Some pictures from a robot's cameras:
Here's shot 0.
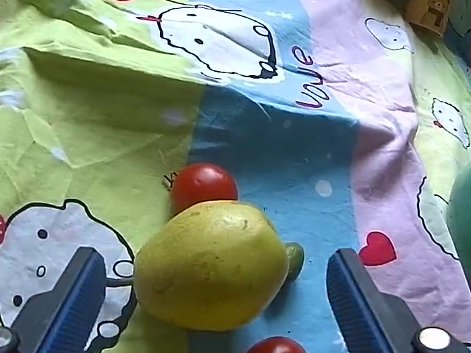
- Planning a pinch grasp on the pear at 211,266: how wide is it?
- 57 millimetres.
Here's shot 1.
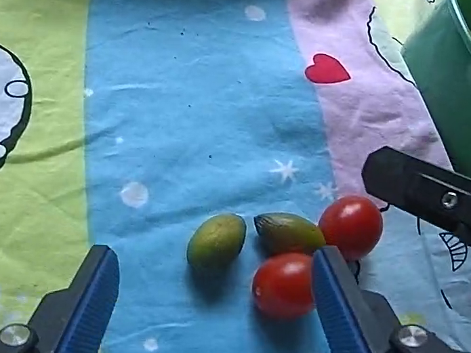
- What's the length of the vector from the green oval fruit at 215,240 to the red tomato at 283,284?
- 29 millimetres.
